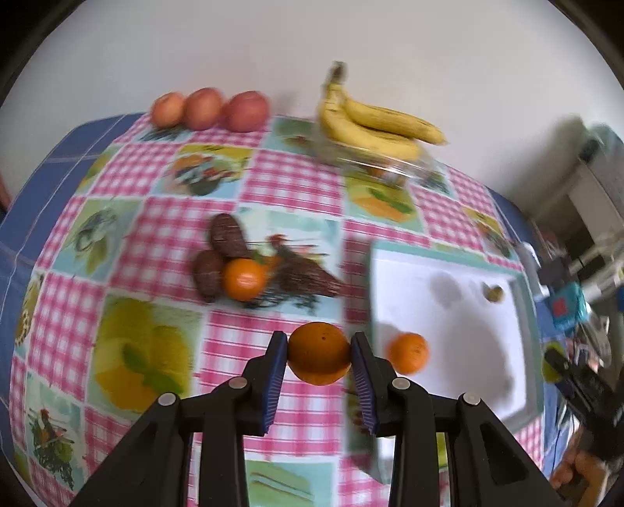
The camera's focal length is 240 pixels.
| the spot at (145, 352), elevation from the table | 0.000 m |
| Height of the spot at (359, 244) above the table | 0.000 m |
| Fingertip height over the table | 0.077 m |
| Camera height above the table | 0.207 m |
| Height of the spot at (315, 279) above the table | 0.023 m |
